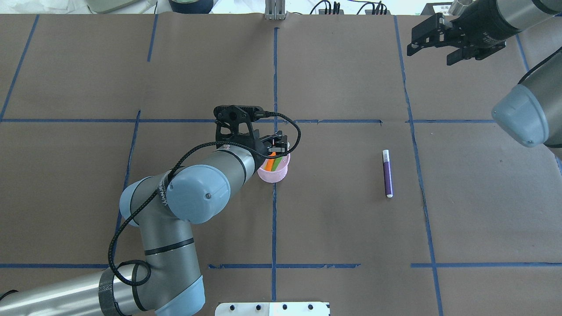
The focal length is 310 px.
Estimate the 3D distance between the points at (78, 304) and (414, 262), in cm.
70.0
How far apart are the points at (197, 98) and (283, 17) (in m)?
0.402
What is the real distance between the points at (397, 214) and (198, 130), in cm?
59.6
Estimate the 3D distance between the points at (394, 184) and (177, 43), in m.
0.796
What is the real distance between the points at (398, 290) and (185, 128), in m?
0.706
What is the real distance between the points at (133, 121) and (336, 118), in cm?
59.1
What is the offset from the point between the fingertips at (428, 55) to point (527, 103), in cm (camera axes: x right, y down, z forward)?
2.3, 13.0, -21.0
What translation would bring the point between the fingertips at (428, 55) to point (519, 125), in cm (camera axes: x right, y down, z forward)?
1.7, 15.6, -20.6
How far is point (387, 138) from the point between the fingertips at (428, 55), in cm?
32.2
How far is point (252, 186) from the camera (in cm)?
82.8
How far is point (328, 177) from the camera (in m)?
0.840
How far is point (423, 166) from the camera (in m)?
0.854
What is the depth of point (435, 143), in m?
0.880
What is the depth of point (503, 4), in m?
0.409
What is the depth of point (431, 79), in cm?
94.9
